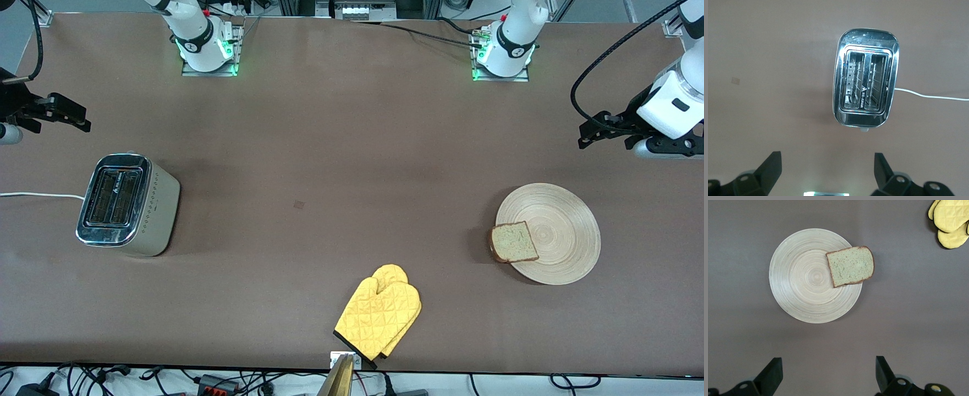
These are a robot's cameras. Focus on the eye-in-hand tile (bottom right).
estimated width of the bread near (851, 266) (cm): 13.8
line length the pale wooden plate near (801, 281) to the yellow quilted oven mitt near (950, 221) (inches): 20.1
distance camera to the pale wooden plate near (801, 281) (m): 0.535
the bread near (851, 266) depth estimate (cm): 48.5
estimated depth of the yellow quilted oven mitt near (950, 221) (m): 0.489
